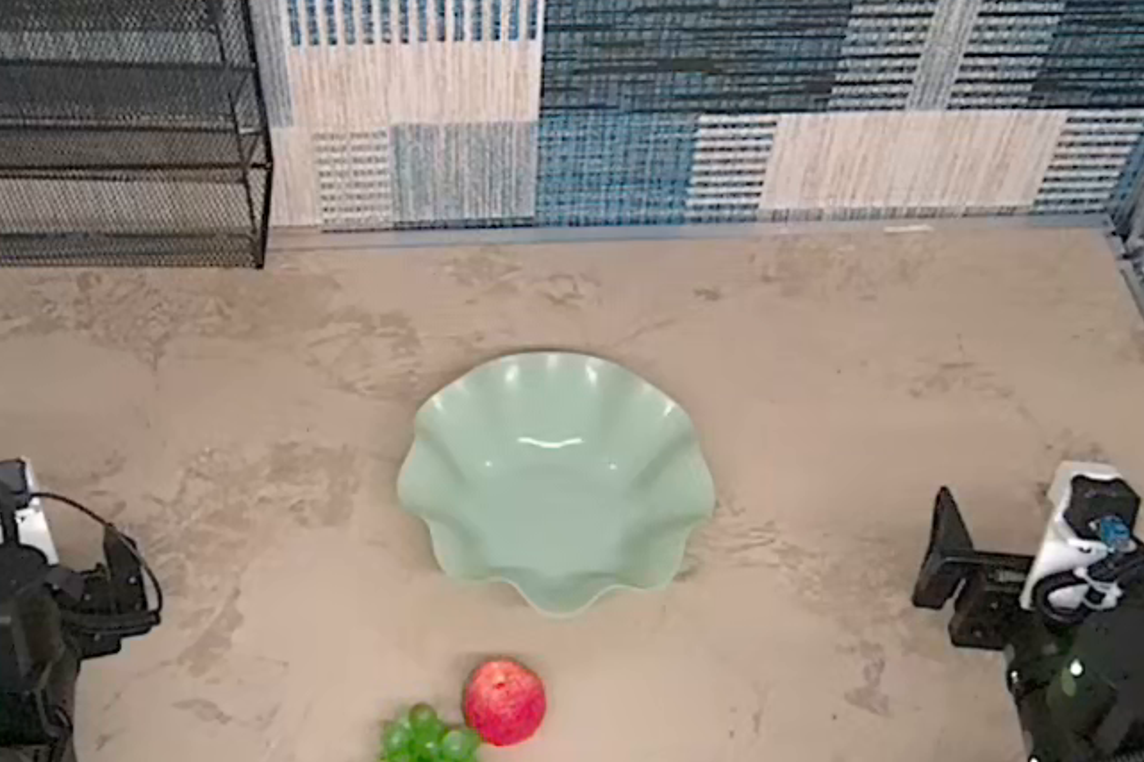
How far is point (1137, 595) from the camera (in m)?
0.81
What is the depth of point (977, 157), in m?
1.22
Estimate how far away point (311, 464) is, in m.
1.08
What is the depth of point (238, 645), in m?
0.98
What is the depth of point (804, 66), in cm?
114.8
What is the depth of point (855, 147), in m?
1.22
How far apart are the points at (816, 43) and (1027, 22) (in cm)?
17.1
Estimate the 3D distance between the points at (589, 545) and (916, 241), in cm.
45.7
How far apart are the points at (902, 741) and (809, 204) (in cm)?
52.2
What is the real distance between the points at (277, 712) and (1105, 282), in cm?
81.3
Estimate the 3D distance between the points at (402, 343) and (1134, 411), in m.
0.61
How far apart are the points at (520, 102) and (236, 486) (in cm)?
40.7
